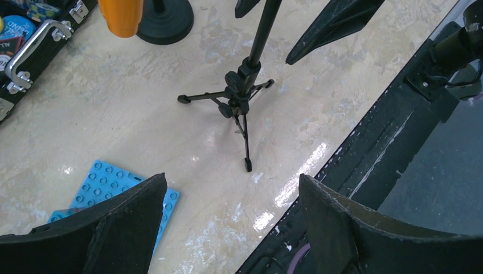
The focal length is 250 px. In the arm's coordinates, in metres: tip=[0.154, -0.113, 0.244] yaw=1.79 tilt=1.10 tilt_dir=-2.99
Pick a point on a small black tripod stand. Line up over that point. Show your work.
Small black tripod stand: pixel (240, 91)
Spot straight below the gripper: (218, 193)
Gap right in the image ≈ 0.016 m
Gap up in the image ≈ 0.103 m
Image right, in the arm's axes = (cos(yaw), sin(yaw)) = (cos(1.79), sin(1.79)) = (-0.217, 0.976)
Image up, in the arm's axes = (-sin(yaw), cos(yaw)) = (-0.976, -0.217)
Move = gap right · image right + gap up · image up = 0.016 · (-0.217, 0.976) + 0.103 · (-0.976, -0.217) = (-0.104, -0.007) m
New position = tip + move = (0.154, -0.113) + (-0.104, -0.007) = (0.050, -0.120) m
Distance to move = √((-0.104)² + (-0.007)²) = 0.104 m
Lined up before moving (within 0.02 m)? 0.104 ≥ 0.02, so no
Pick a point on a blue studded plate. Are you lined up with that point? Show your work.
Blue studded plate: pixel (107, 181)
Spot straight below the gripper: (218, 193)
Gap right in the image ≈ -0.153 m
Gap up in the image ≈ 0.015 m
Image right, in the arm's axes = (cos(yaw), sin(yaw)) = (cos(1.79), sin(1.79)) = (-0.217, 0.976)
Image up, in the arm's axes = (-sin(yaw), cos(yaw)) = (-0.976, -0.217)
Move = gap right · image right + gap up · image up = -0.153 · (-0.217, 0.976) + 0.015 · (-0.976, -0.217) = (0.019, -0.153) m
New position = tip + move = (0.154, -0.113) + (0.019, -0.153) = (0.173, -0.266) m
Distance to move = √(0.019² + (-0.153)²) = 0.154 m
Lined up (within 0.02 m)? 0.154 ≥ 0.02, so no
